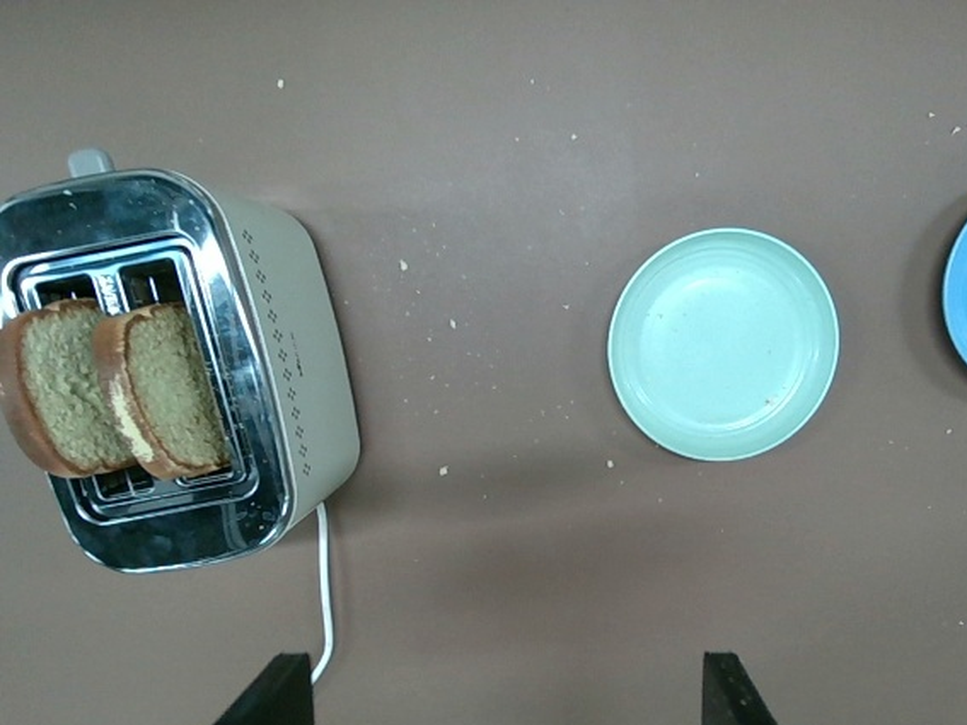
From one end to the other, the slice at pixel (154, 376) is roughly 10 centimetres.
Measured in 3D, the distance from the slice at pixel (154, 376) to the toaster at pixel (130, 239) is 8 centimetres.
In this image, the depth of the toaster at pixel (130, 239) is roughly 39 centimetres.
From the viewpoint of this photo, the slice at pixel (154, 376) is 38 centimetres away.
